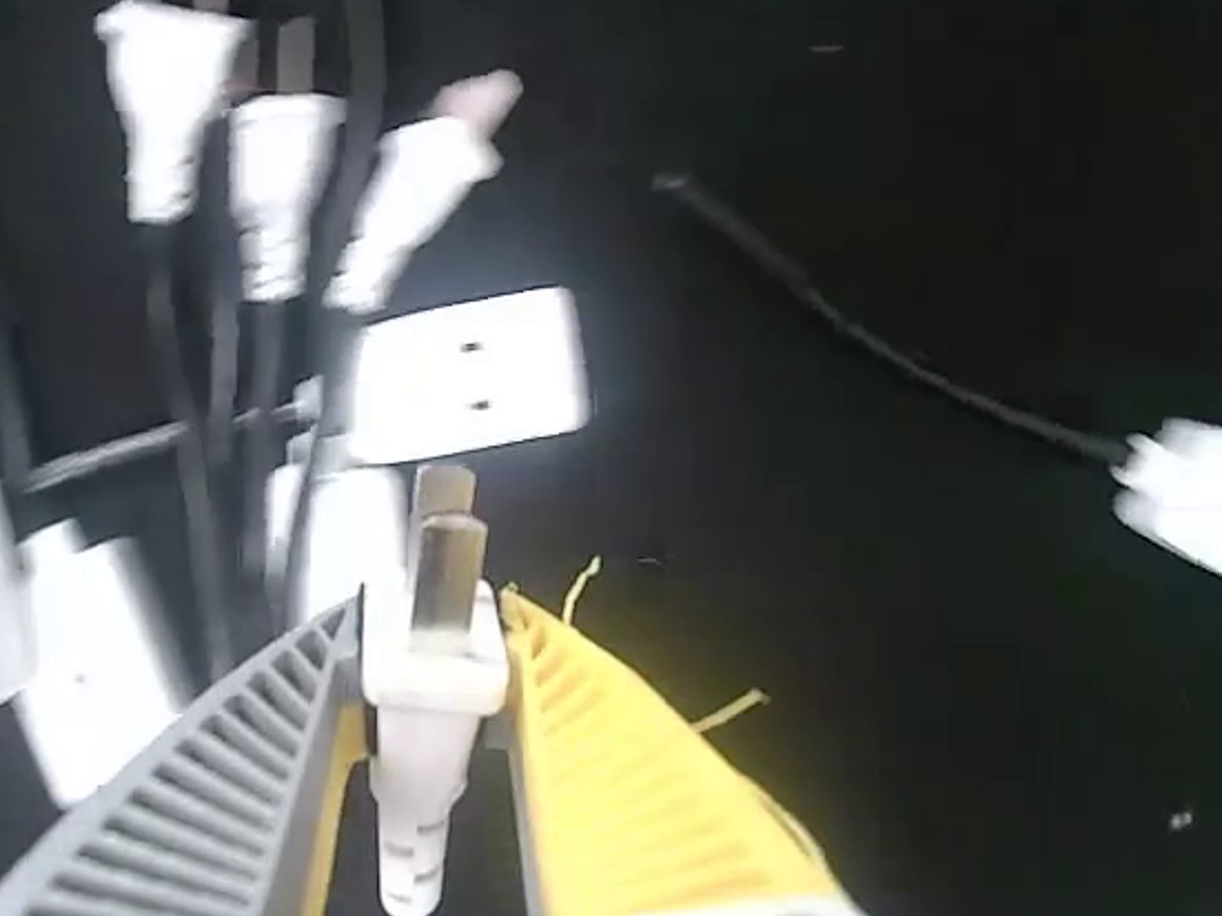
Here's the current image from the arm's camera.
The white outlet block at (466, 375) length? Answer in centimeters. 5 cm
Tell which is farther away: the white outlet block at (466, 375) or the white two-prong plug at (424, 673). the white outlet block
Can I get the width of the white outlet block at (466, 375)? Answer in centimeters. 3 cm
